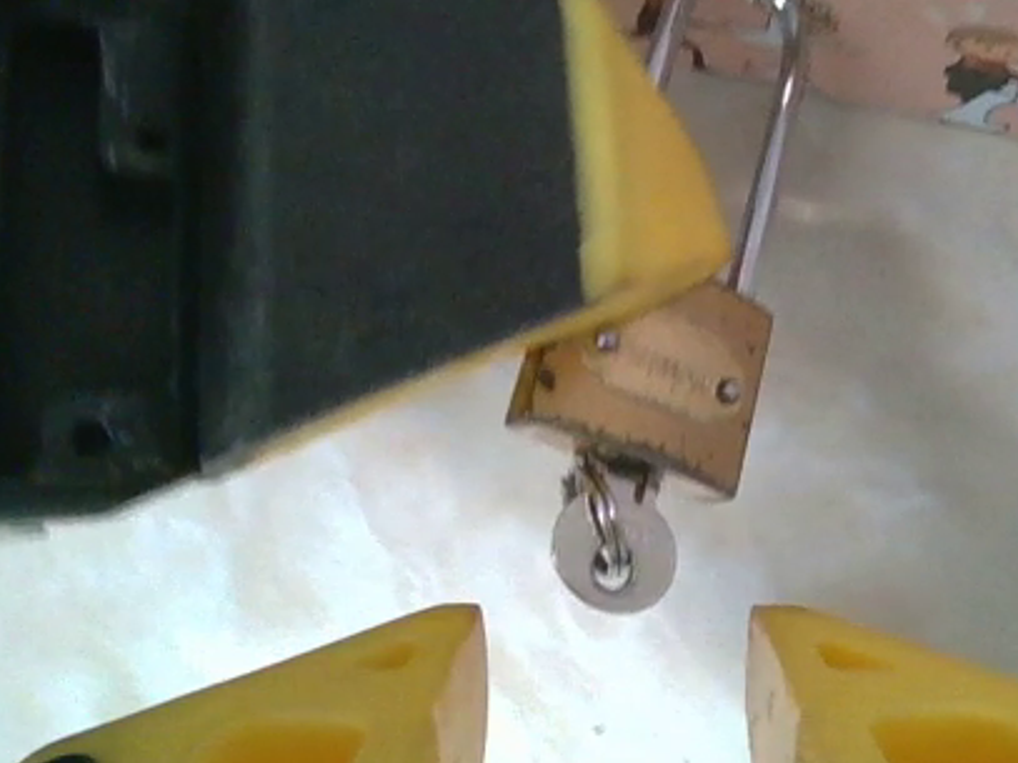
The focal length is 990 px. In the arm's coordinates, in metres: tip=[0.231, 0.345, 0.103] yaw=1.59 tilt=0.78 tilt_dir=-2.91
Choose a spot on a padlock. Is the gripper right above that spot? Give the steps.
Padlock: pixel (649, 386)
Spot straight below the gripper: (719, 623)
Offset right in the image: about 0.001 m
Offset up in the image: about 0.029 m
Image right, in the arm's axes = (cos(yaw), sin(yaw)) = (cos(1.59), sin(1.59)) = (-0.019, 1.000)
Image up, in the arm's axes = (-sin(yaw), cos(yaw)) = (-1.000, -0.019)
Move = offset right * image right + offset up * image up = 0.001 * (-0.019, 1.000) + 0.029 * (-1.000, -0.019) = (-0.029, 0.000) m
Target = tip + move = (0.231, 0.345) + (-0.029, 0.000) = (0.202, 0.345) m
Distance to move = sqrt((-0.029)^2 + 0.000^2) = 0.029 m
Lined up (within 0.02 m)? 0.029 >= 0.02, so no
